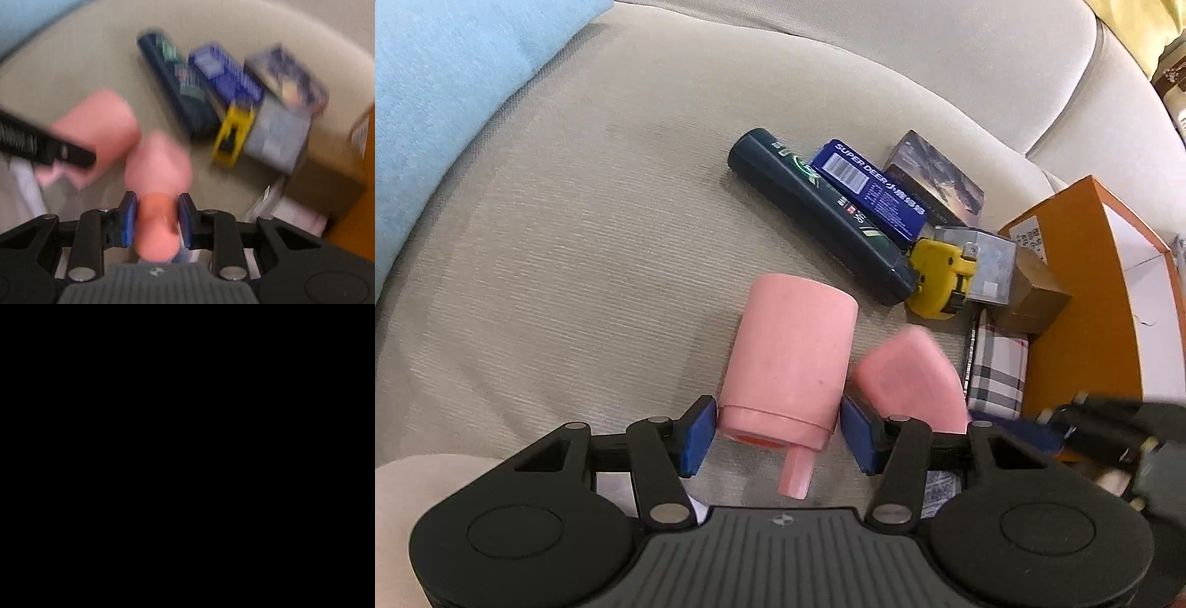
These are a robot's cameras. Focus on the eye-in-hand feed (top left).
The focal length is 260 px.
Please determine whether the spot at x=44, y=122 is closer to the camera than the round bottle at x=100, y=120. Reply YES or NO. Answer: NO
Checking: how far is the spot at x=216, y=148 from my camera right now? Answer: 19.7 centimeters
Measured from the camera, is the spot at x=271, y=56 farther than the spot at x=55, y=195? Reply YES or NO. Answer: YES
What depth does the camera see the spot at x=267, y=150 at? Answer: 18.7 centimeters
What depth would a depth sensor at the camera report for the spot at x=29, y=266? Answer: 5.3 centimeters
Give me the depth of the spot at x=313, y=154. Answer: 16.3 centimeters
